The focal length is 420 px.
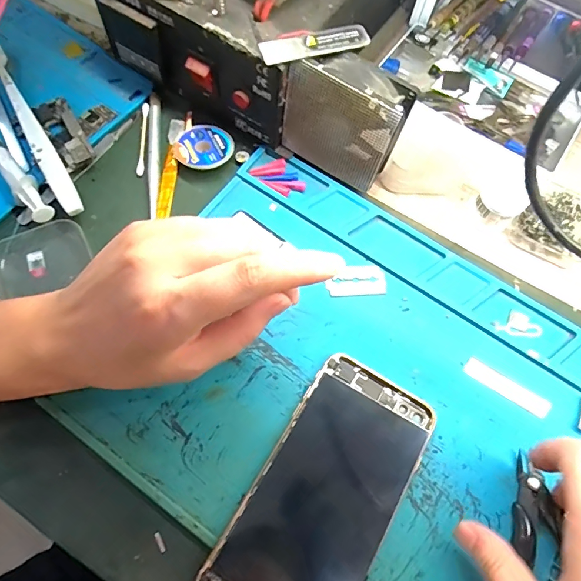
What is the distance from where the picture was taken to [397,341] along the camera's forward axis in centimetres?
28.5

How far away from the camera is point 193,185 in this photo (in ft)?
1.058

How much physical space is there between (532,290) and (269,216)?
0.202m

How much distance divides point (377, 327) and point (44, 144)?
0.910 feet

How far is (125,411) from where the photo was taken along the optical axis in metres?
0.254

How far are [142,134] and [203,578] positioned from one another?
0.309m

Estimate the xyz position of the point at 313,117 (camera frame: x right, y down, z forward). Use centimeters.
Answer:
(1.7, -12.3, 29.6)

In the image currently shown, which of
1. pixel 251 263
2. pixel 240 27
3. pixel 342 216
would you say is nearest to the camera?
pixel 251 263

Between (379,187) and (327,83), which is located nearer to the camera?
(327,83)

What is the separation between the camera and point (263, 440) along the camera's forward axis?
253mm

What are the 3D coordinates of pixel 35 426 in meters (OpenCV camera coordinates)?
(-0.154, 0.082, 0.250)

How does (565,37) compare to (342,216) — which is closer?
(342,216)

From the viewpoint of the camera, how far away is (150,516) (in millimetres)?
237

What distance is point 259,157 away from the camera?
1.085 feet

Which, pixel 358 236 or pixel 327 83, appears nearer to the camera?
pixel 327 83

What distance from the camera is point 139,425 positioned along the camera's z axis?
0.830ft

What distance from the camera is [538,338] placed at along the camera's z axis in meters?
0.289

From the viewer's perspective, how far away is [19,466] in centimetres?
24.3

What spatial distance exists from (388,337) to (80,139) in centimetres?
27.4

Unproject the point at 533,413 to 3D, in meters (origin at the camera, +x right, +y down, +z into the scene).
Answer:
(0.158, 0.080, 0.270)

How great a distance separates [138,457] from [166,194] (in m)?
0.186

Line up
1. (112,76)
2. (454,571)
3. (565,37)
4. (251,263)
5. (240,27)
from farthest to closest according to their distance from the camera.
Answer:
(565,37) > (112,76) > (240,27) > (454,571) > (251,263)

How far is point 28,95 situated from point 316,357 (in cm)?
30.1
